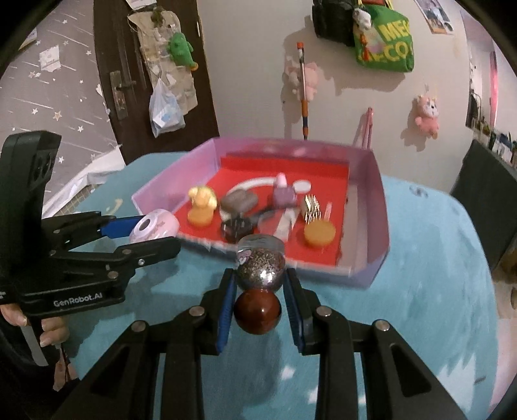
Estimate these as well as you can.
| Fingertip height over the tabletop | 6.9 cm |
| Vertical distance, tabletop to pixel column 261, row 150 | 4.2 cm |
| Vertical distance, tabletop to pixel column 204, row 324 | 10.7 cm |
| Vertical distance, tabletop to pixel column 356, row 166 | 3.1 cm |
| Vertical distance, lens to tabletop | 18.4 cm |
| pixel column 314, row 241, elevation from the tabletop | 1.7 cm |
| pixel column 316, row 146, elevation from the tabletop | 5.7 cm |
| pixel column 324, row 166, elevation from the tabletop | 2.6 cm |
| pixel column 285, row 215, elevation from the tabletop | 0.0 cm |
